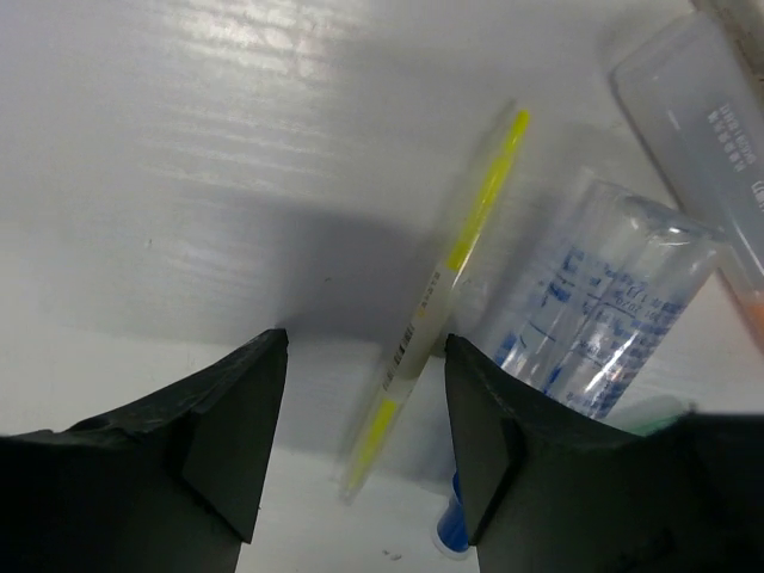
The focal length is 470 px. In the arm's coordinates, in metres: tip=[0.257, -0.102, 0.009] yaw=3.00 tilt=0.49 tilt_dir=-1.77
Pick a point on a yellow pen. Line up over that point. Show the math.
Yellow pen: pixel (404, 369)
Where the gripper would land: (363, 340)
Gap right in the image: about 0.013 m
Gap up in the image: about -0.009 m
Image right, in the arm's axes = (cos(yaw), sin(yaw)) = (cos(3.00), sin(3.00)) = (-0.990, 0.141)
Image up, in the arm's axes = (-sin(yaw), cos(yaw)) = (-0.141, -0.990)
Move = gap right * image right + gap up * image up = 0.013 * (-0.990, 0.141) + (-0.009) * (-0.141, -0.990) = (-0.012, 0.011) m
Target = tip + move = (0.257, -0.102) + (-0.012, 0.011) = (0.245, -0.091) m
Distance to move = sqrt((-0.012)^2 + 0.011^2) = 0.016 m
Lined up already (within 0.02 m)? 0.016 < 0.02, so yes
